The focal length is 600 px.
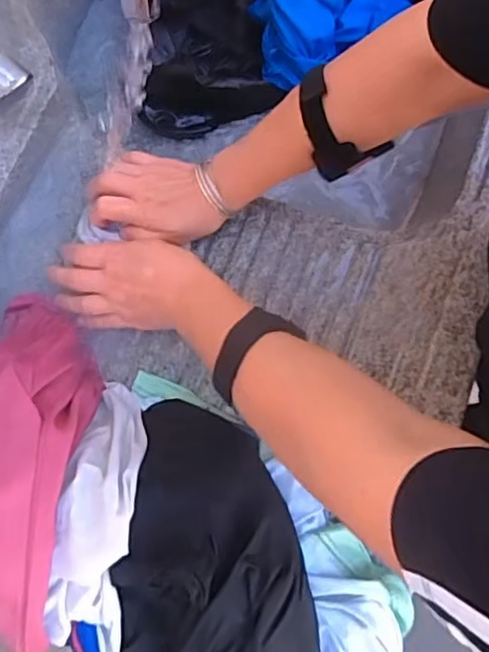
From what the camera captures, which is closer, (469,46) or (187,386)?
(469,46)

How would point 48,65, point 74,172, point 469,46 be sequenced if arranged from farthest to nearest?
point 74,172
point 48,65
point 469,46

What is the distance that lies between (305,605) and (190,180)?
33.2 centimetres

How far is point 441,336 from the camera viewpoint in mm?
531

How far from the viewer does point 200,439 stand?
1.656ft

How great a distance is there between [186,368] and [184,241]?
0.375 ft

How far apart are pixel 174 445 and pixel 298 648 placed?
149mm

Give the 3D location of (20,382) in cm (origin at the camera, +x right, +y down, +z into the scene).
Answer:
(-16.7, 3.7, 45.4)

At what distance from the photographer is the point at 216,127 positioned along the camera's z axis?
69.1 centimetres

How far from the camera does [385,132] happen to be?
0.448 m

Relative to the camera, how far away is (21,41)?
51.5 centimetres

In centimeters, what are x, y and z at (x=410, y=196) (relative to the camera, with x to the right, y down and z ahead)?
(19.4, -15.9, 71.4)

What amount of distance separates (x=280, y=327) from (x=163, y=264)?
0.129 metres

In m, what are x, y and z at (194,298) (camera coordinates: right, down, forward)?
(-0.041, -0.026, 0.474)

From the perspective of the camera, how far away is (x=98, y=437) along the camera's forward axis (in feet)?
1.586

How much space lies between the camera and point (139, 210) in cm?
52.7

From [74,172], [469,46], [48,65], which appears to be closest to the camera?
[469,46]

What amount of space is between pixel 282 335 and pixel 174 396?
0.172 metres

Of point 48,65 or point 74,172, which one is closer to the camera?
point 48,65

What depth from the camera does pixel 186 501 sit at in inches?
17.44

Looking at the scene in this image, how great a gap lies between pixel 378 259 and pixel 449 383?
11.5 cm

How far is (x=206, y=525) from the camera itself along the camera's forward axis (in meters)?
0.437

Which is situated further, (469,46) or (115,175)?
(115,175)
